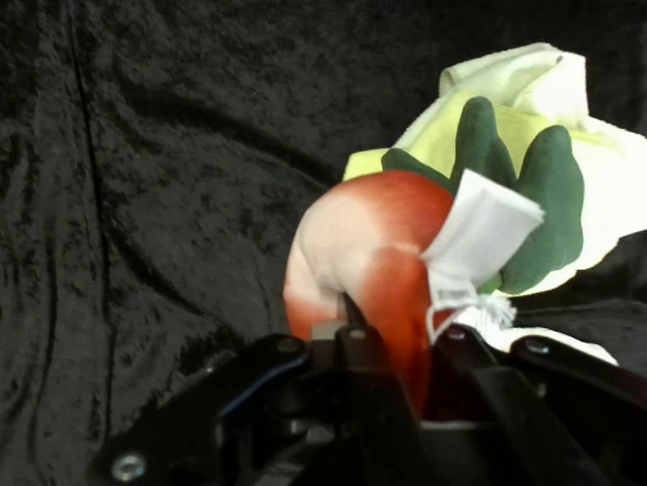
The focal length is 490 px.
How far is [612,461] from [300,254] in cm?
10.3

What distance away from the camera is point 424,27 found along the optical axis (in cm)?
38.0

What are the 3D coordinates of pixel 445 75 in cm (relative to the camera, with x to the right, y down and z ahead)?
(9.1, -12.6, 38.1)

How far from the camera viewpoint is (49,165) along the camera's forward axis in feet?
1.298

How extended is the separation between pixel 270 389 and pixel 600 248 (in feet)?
0.949

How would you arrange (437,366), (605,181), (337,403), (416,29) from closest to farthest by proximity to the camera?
(337,403), (437,366), (605,181), (416,29)

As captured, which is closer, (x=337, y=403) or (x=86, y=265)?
(x=337, y=403)

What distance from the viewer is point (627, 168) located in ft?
1.035

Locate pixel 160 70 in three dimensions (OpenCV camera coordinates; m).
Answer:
(-0.129, -0.137, 0.385)

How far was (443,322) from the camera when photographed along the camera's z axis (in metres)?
0.138

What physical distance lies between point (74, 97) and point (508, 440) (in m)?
0.402

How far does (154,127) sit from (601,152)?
1.037ft

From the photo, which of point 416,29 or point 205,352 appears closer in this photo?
point 416,29

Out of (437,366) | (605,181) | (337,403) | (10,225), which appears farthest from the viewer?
(10,225)

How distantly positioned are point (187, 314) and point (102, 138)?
0.529 ft

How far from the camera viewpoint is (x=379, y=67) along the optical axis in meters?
0.385

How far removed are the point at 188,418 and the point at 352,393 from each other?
0.105 ft

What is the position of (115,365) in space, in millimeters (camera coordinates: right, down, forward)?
(-184, 108, 425)

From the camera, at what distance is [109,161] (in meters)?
0.397

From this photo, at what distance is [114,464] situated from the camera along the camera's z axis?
81 millimetres

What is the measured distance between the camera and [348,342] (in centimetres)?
12.3

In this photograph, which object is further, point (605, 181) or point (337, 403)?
point (605, 181)

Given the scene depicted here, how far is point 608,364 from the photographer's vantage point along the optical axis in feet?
0.390
